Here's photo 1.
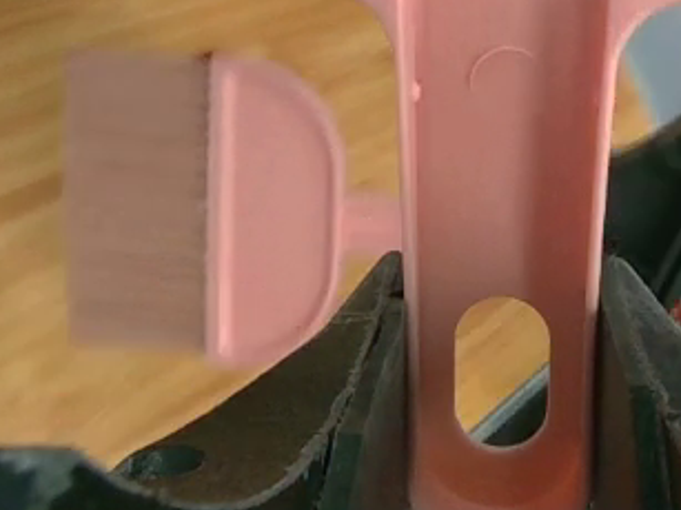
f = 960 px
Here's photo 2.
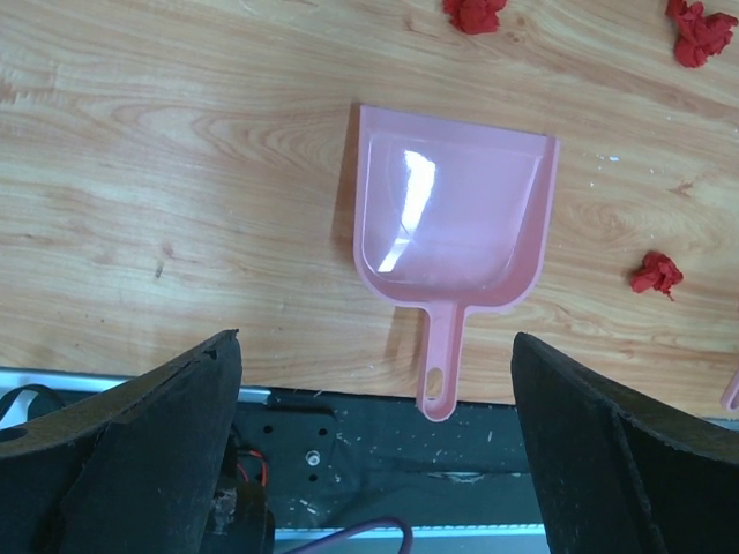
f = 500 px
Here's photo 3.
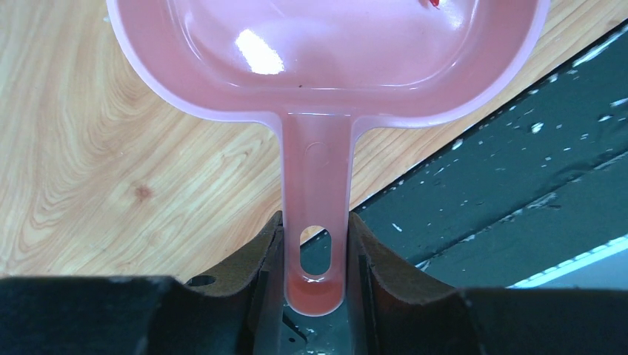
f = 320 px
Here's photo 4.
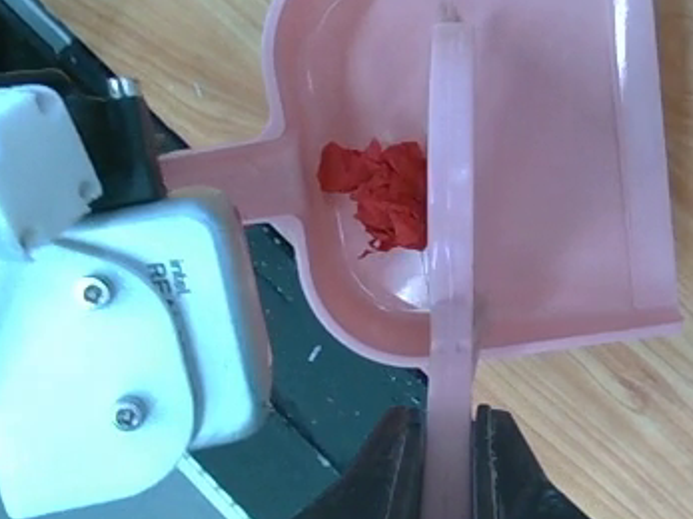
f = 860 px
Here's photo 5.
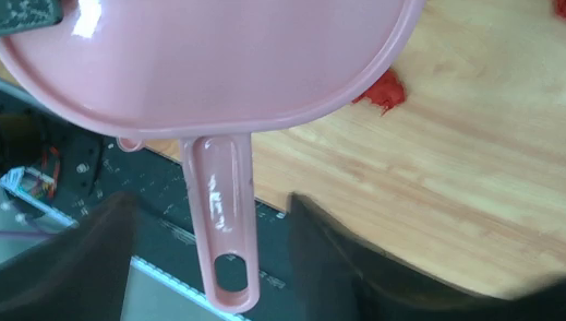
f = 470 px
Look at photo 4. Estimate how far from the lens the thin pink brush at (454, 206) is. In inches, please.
6.7

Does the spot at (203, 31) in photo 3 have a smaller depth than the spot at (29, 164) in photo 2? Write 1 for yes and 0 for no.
1

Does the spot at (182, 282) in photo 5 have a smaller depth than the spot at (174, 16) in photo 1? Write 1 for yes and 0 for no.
1

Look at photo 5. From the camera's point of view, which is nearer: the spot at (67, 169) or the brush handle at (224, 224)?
brush handle at (224, 224)

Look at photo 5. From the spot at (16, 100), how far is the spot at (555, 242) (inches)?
21.0

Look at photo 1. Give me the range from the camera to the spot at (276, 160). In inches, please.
14.5

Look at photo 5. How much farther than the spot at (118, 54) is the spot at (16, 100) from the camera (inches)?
15.0

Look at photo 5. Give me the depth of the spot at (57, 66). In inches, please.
4.8

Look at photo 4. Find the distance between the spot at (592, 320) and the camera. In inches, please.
10.9

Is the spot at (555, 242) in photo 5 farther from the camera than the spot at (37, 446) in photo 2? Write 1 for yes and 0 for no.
1

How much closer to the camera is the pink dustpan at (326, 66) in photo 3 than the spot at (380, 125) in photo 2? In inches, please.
7.7

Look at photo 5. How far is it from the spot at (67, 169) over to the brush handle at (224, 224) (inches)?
16.0

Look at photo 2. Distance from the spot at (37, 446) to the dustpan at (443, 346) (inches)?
11.8

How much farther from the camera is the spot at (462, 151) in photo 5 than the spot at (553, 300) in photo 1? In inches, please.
10.1

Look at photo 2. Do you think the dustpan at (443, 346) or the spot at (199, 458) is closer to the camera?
spot at (199, 458)

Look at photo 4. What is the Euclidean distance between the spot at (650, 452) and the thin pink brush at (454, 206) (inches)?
8.0

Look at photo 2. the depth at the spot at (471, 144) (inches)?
13.5

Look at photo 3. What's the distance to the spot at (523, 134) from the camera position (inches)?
7.4

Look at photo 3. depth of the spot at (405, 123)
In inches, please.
4.2

